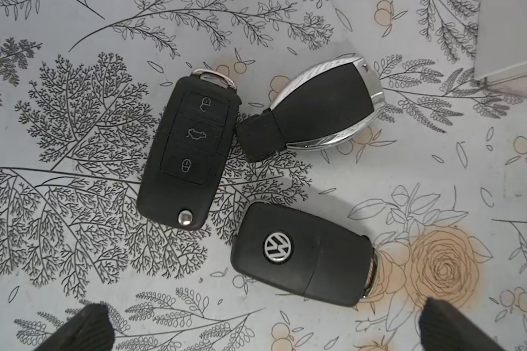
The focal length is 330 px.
The side of the gripper that the VW key is on is the right.
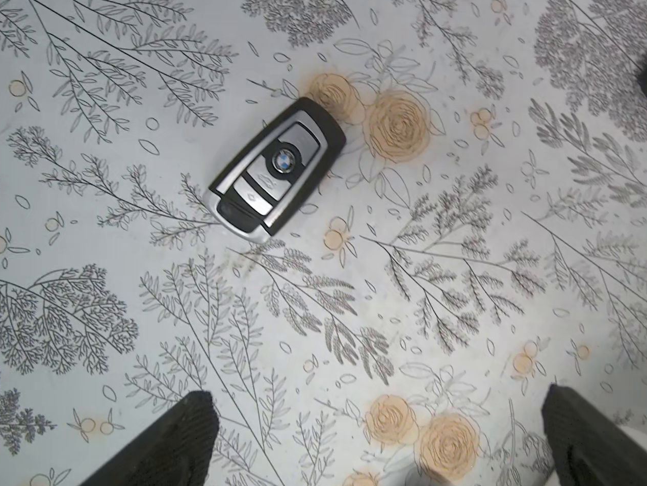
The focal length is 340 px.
The side of the gripper that the BMW key fob @ (278, 168) is on is the left.
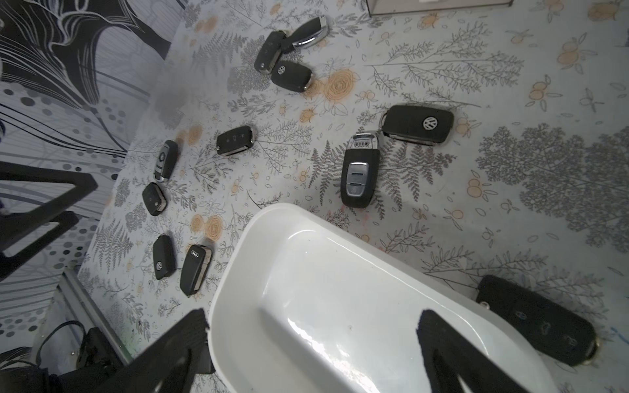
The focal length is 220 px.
The side of the gripper that the silver-faced Audi key @ (358, 177) is on is the right.
